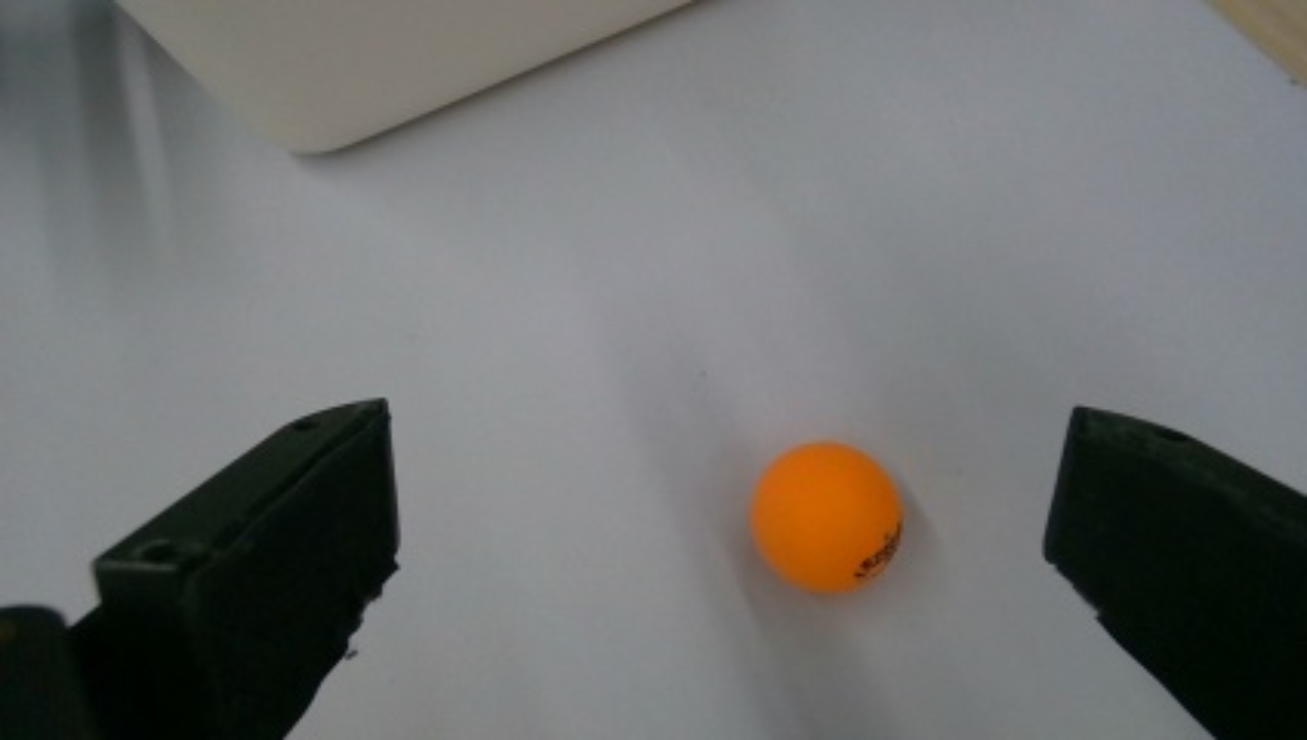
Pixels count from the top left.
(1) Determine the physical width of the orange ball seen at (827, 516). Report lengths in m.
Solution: 0.039 m
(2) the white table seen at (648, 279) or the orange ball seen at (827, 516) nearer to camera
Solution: the orange ball
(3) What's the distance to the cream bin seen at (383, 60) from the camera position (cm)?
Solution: 23.8 cm
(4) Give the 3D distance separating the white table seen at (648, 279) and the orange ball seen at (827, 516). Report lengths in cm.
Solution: 11.0 cm
